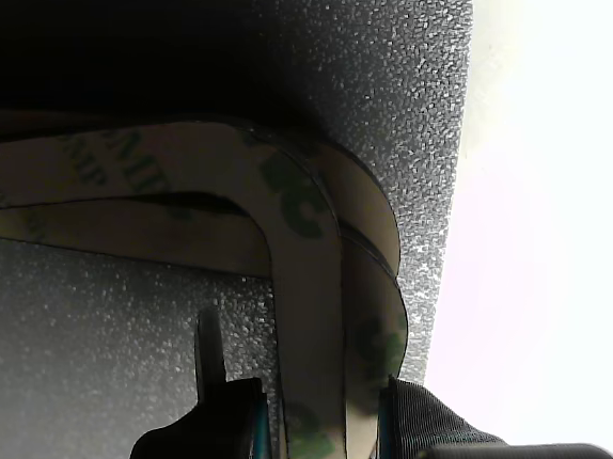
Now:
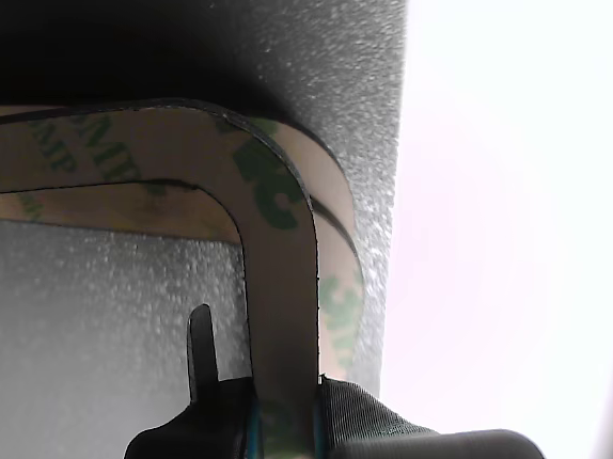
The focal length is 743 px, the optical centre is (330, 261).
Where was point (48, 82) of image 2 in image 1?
[71, 88]
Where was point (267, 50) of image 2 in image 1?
[319, 69]
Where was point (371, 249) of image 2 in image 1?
[414, 292]
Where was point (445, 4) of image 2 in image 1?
[513, 32]
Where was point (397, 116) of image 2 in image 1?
[454, 150]
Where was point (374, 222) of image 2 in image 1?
[420, 264]
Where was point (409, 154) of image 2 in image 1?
[463, 192]
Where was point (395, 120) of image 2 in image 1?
[452, 154]
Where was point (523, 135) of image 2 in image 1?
[582, 177]
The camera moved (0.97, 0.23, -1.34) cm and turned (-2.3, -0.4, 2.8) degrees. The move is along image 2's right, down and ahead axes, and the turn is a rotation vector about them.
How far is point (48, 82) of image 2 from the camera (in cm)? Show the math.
Match in image 1: (71, 88)
Lens distortion: too large to triangulate
Depth: about 14.1 cm
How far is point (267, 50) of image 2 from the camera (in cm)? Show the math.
Match in image 1: (319, 69)
Lens distortion: too large to triangulate
Depth: about 14.4 cm
